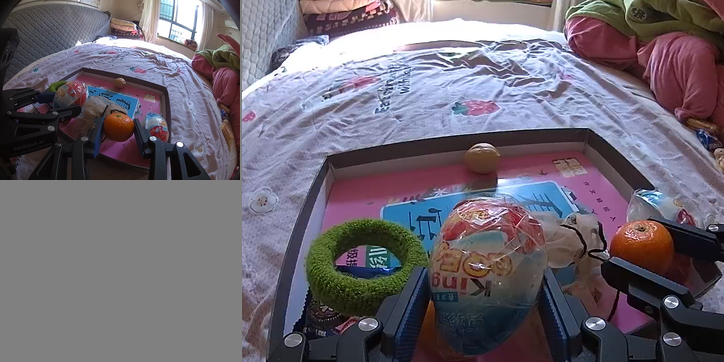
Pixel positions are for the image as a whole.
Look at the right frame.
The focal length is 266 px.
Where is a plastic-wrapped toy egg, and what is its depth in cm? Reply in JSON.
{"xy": [489, 275], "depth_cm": 9.5}
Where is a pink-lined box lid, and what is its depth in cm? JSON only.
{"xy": [613, 161], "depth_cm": 26.4}
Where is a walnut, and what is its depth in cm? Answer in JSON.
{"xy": [482, 158], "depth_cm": 25.5}
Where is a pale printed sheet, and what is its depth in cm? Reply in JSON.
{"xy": [446, 90], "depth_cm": 43.2}
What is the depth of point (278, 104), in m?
0.389
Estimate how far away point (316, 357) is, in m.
0.060
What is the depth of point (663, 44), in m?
0.501
